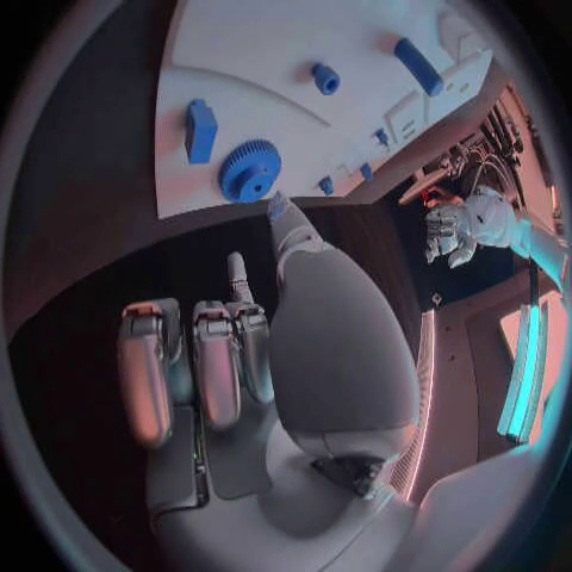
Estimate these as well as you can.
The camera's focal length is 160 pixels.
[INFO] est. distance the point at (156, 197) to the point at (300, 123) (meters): 0.13
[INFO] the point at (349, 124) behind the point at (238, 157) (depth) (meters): 0.02
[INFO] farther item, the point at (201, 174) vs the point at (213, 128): point at (201, 174)
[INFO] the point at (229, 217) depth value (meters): 0.22
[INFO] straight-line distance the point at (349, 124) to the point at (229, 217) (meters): 0.18
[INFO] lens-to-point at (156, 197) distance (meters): 0.11
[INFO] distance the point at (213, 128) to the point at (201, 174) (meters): 0.06
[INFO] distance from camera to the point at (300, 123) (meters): 0.11
